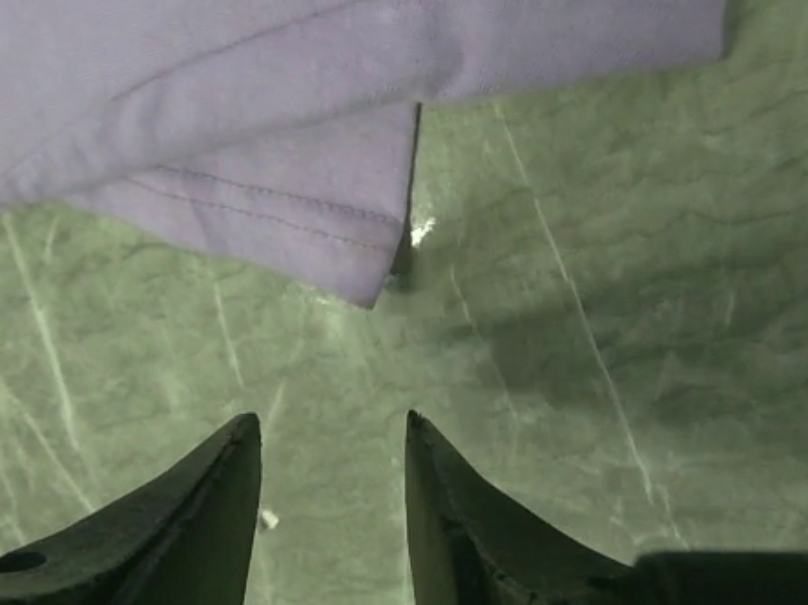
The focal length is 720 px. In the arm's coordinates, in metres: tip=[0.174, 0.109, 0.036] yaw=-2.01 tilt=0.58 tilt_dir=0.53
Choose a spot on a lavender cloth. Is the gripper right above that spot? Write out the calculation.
Lavender cloth: at (201, 75)
Spot straight below the gripper: (390, 368)
Offset right in the picture: about -0.033 m
Offset up in the picture: about 0.066 m
Picture right, in the arm's axes = (cos(yaw), sin(yaw)) = (cos(-2.01), sin(-2.01)) = (-0.425, -0.905)
Picture up, in the arm's axes = (-sin(yaw), cos(yaw)) = (0.905, -0.425)
Move = offset right * picture right + offset up * picture up = -0.033 * (-0.425, -0.905) + 0.066 * (0.905, -0.425) = (0.074, 0.002) m
New position = tip + move = (0.174, 0.109) + (0.074, 0.002) = (0.248, 0.111) m
Distance to move = sqrt(0.074^2 + 0.002^2) = 0.074 m
Lined up (within 0.02 m)? 0.074 >= 0.02, so no
